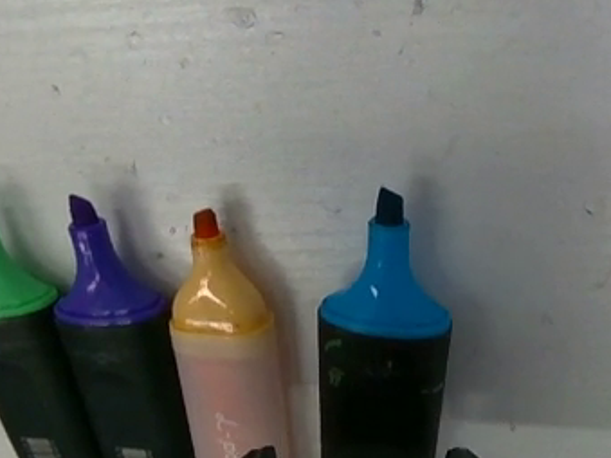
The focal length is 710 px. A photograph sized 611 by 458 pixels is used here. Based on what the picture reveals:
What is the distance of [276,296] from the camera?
160 mm

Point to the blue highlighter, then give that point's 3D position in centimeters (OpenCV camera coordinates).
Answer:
(384,419), at (1.7, 4.0, 14.4)

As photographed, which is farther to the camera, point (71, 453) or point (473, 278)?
point (71, 453)

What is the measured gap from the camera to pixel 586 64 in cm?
12.8

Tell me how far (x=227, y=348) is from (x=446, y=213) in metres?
0.05

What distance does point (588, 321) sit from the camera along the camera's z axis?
0.465ft

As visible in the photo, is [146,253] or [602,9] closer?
[602,9]

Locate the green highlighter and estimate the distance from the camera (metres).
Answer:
(27, 401), 0.171 metres

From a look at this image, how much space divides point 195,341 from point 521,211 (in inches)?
2.89

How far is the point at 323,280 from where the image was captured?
0.16m

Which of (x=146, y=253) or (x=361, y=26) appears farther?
(x=146, y=253)

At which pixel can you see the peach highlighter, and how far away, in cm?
(235, 392), 15.6 cm

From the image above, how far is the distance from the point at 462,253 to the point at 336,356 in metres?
0.03

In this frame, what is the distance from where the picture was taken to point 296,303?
0.16 meters

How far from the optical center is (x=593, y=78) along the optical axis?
12.8 centimetres

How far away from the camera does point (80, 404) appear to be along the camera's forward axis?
0.17 m

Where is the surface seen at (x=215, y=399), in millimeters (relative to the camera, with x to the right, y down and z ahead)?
(-20, 38, 158)

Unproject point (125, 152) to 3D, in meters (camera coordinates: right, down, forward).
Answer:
(-0.039, -0.016, 0.160)

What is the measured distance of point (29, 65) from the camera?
16.0cm

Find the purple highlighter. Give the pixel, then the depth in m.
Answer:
(127, 401), 0.164 m

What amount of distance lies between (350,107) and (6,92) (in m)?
0.08
